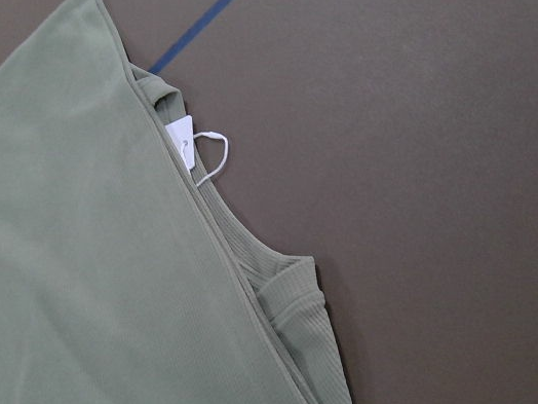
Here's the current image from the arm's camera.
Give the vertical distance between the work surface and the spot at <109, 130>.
Roughly 0 millimetres.
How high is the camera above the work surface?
Roughly 220 millimetres.
